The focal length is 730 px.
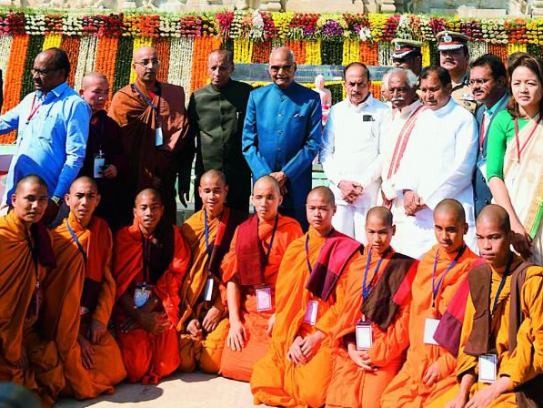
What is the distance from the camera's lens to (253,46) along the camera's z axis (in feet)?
50.0

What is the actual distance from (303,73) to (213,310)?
33.2 feet

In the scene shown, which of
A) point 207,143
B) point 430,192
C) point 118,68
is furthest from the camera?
point 118,68

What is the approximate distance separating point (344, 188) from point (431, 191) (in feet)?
2.50

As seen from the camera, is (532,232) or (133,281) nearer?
(532,232)

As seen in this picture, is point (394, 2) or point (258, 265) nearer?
point (258, 265)

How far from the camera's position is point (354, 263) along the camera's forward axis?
4.70 m

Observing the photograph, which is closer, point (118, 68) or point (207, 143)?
point (207, 143)

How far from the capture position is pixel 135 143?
5.91 meters

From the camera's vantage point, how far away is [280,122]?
19.0 ft

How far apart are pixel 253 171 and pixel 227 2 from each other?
11.6m

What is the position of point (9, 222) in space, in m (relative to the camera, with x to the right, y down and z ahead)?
(-1.60, 0.11, 4.50)

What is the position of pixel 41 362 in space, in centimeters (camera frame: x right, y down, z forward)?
(-143, 98, 459)

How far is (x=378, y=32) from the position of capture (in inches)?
591

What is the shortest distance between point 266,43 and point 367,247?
11179 mm

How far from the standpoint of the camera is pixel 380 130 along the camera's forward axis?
5.66 metres

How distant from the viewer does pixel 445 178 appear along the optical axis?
16.3ft

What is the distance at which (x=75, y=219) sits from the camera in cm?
496

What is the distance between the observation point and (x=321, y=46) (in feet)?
49.6

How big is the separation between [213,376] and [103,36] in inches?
461

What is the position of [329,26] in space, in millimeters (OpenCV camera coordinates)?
(1203, -3653, 14979)

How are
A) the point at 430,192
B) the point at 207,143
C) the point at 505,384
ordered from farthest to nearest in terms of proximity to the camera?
the point at 207,143 → the point at 430,192 → the point at 505,384

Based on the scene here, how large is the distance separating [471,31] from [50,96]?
11.6 meters
